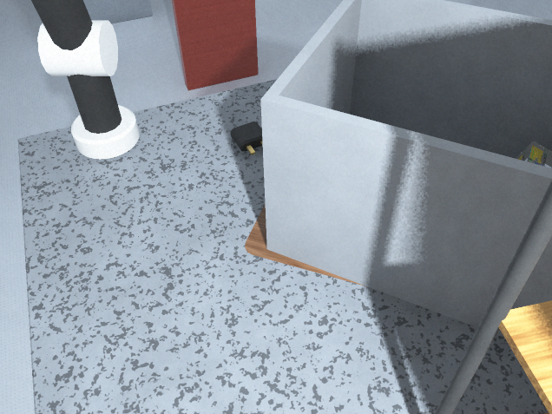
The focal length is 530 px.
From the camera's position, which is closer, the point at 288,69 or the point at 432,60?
the point at 288,69

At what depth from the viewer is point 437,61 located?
2.115 ft

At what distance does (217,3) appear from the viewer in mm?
2112

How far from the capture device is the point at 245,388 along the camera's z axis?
0.523 meters

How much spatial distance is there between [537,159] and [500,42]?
14.0 cm

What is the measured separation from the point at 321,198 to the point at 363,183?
0.055 metres

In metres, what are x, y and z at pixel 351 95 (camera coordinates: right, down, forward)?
(0.107, -0.156, 0.736)

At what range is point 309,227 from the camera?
0.574 m

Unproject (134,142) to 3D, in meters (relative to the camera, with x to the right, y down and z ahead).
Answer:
(-0.206, -0.094, 0.766)

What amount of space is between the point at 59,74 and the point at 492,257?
55.2cm

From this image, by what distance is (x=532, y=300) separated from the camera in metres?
0.500

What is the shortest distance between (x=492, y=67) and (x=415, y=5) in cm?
11.7

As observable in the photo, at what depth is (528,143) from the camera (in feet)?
2.190

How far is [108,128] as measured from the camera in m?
0.737

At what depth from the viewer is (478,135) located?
0.691 m
